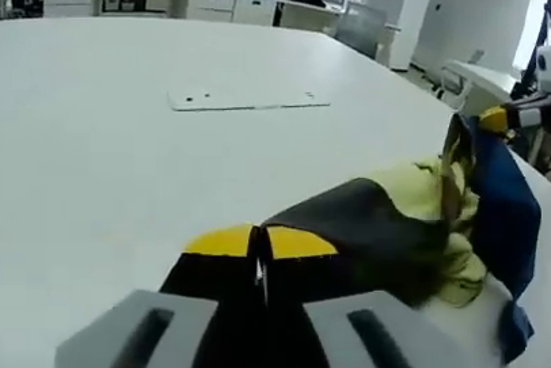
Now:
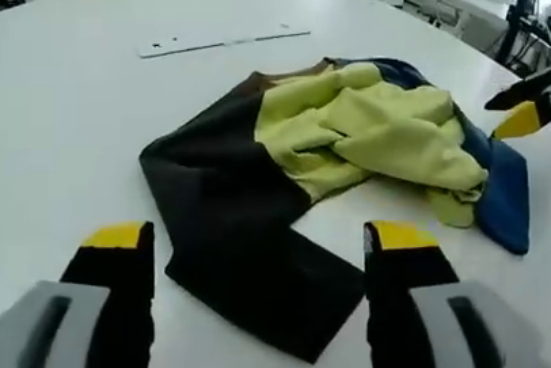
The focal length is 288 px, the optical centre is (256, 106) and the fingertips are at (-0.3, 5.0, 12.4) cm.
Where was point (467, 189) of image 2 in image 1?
[468, 274]
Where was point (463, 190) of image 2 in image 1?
[468, 278]
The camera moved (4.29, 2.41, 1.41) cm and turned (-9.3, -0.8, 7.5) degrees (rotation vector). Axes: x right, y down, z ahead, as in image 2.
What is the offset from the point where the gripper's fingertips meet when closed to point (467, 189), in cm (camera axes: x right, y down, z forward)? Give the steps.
Match in image 1: (468, 274)
Lens distortion: too large to triangulate
Depth by eye ≈ 17.0 cm
Right of the camera ≈ 16.2 cm
Down from the camera ≈ 6.3 cm
From the fingertips = (right, down, depth) - fingertips = (16.2, 6.3, 17.0) - (-0.3, 5.0, 12.4) = (16.5, 1.3, 4.6) cm
Is that point where the fingertips would close? no
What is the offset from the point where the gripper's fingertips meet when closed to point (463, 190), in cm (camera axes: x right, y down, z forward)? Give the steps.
Match in image 1: (468, 278)
Lens distortion: too large to triangulate
Depth by eye ≈ 17.2 cm
Right of the camera ≈ 15.9 cm
Down from the camera ≈ 6.5 cm
From the fingertips = (right, down, depth) - fingertips = (15.9, 6.5, 17.2) - (-0.3, 5.0, 12.4) = (16.2, 1.5, 4.8) cm
Is that point where the fingertips would close? no
